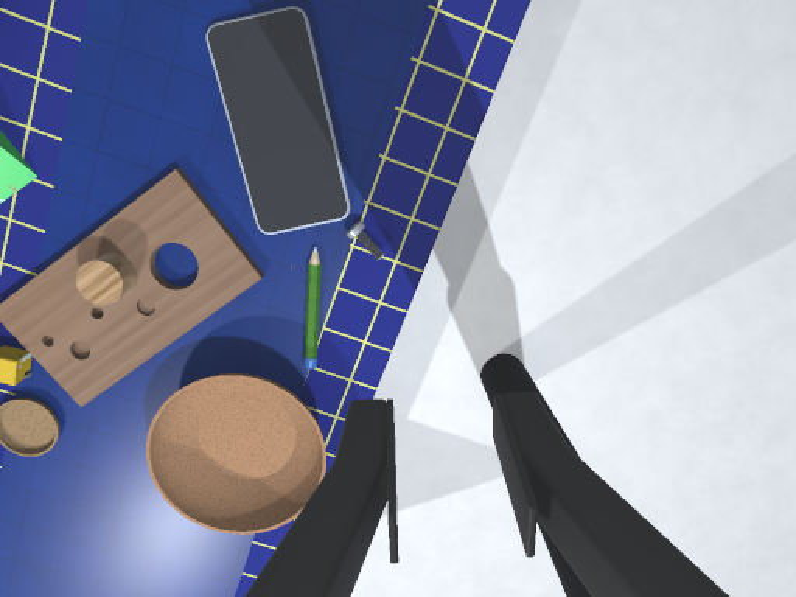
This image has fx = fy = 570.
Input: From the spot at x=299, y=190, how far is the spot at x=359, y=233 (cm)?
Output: 6
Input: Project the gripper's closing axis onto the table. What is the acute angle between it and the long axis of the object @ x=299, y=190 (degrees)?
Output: 81
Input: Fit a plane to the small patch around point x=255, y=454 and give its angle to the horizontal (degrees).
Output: 0
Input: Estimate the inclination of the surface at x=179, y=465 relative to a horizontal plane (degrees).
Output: 47
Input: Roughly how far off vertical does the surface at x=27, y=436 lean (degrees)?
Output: 90
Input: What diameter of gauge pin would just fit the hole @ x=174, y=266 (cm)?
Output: 4
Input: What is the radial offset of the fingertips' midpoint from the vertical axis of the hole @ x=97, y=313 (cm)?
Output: 25
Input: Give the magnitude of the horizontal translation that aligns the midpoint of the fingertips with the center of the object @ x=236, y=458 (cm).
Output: 22
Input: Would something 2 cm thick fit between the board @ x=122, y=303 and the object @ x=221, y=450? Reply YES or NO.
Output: YES
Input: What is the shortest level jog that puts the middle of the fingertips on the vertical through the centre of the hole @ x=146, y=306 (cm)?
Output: 21
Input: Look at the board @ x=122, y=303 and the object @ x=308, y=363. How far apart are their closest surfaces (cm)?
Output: 3
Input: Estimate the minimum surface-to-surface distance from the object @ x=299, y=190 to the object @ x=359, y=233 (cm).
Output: 1
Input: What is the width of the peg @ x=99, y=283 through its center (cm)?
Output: 3
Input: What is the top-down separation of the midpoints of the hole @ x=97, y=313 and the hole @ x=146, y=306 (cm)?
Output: 4
